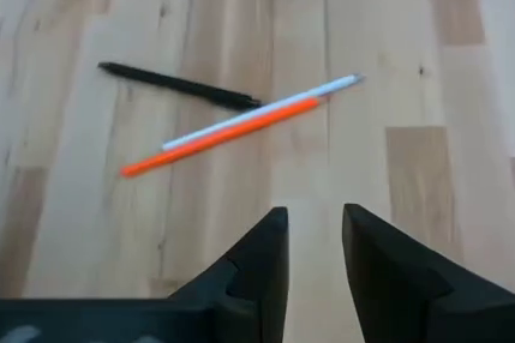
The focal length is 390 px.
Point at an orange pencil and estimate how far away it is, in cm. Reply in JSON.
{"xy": [304, 104], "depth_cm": 31.1}
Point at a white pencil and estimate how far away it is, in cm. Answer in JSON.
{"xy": [347, 80], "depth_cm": 31.6}
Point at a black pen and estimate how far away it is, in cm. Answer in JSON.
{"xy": [234, 101], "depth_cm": 31.4}
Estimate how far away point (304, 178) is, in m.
0.293
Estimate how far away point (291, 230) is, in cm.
28.0
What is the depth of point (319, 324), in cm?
25.8
